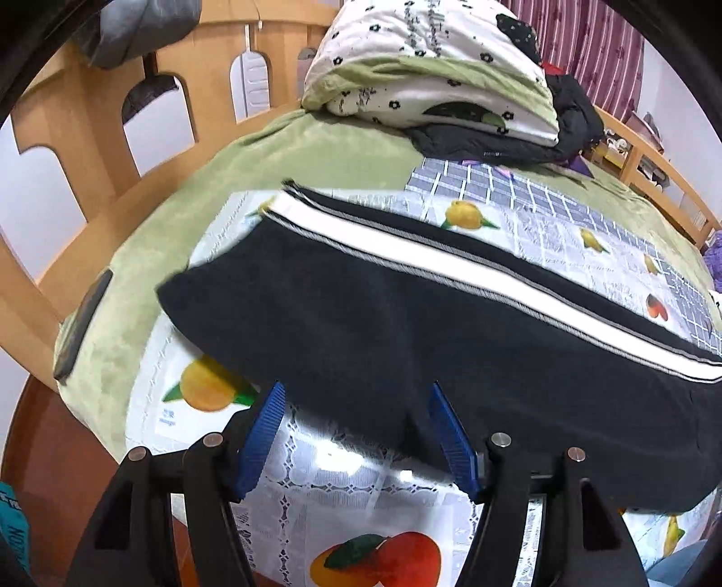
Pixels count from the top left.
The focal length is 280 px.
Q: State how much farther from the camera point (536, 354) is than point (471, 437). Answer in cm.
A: About 12.8 centimetres
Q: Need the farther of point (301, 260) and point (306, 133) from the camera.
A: Point (306, 133)
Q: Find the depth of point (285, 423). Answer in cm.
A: About 17.5 centimetres
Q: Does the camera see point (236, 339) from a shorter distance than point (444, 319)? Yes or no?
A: Yes
